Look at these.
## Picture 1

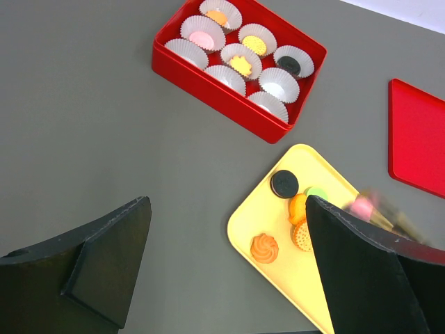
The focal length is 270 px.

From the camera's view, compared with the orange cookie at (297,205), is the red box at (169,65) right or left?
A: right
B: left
B: left
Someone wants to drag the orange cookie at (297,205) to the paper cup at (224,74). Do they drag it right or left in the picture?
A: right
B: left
B: left
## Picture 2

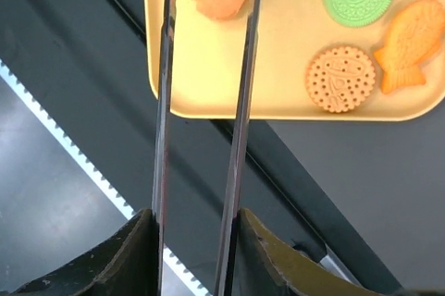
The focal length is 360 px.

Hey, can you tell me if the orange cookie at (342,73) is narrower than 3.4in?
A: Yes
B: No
A: Yes
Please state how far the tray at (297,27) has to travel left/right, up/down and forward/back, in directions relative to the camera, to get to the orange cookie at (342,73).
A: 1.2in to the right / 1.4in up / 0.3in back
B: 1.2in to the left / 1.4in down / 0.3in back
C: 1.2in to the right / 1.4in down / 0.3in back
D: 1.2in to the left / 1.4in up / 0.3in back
C: 1.2in to the right / 1.4in down / 0.3in back
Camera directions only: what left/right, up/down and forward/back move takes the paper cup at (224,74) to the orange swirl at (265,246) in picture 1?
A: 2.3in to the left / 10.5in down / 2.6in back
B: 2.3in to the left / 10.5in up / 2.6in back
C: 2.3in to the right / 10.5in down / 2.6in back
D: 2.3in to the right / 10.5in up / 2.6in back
C: 2.3in to the right / 10.5in down / 2.6in back
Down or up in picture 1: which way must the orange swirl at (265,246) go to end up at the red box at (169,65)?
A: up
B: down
A: up
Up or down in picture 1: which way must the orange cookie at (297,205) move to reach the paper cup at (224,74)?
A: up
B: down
A: up
